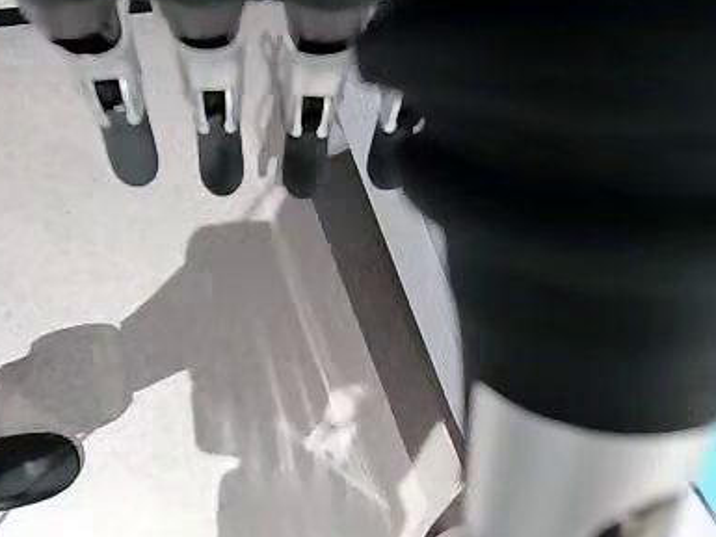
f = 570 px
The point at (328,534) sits 0.57 metres from the camera.
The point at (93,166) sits 0.60 metres from the camera.
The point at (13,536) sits 0.43 metres from the camera.
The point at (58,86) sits 0.62 metres from the camera.
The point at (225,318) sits 0.60 metres from the camera.
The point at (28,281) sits 0.52 metres from the camera.
